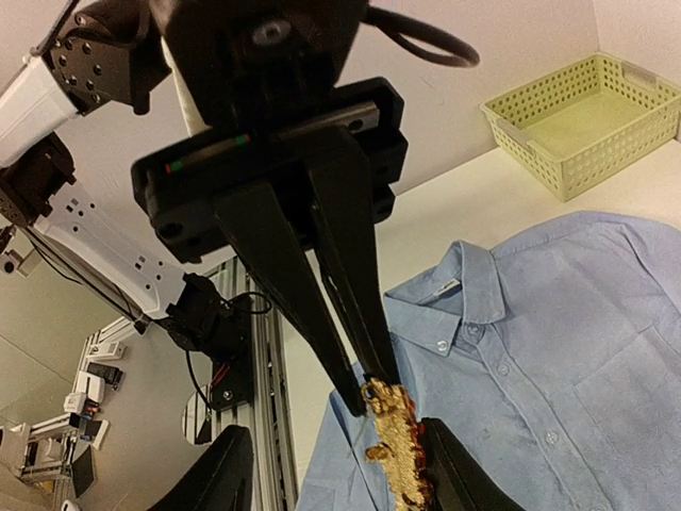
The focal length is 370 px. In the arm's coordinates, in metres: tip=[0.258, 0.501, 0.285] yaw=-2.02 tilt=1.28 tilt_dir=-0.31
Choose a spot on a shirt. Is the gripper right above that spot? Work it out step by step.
Shirt: pixel (537, 341)
Where the gripper would land: (465, 502)
Offset right in the picture: about 0.109 m
Offset up in the picture: about 0.143 m
Picture right, in the arm's axes = (cos(yaw), sin(yaw)) = (cos(-2.02), sin(-2.02)) = (-0.434, -0.901)
Picture up, in the arm's axes = (-sin(yaw), cos(yaw)) = (0.901, -0.434)
Move = offset right * picture right + offset up * picture up = 0.109 * (-0.434, -0.901) + 0.143 * (0.901, -0.434) = (0.082, -0.160) m
Target = tip + move = (0.258, 0.501) + (0.082, -0.160) = (0.340, 0.341) m
Distance to move = sqrt(0.082^2 + (-0.160)^2) = 0.180 m
Lined up (within 0.02 m)? 0.180 >= 0.02, so no
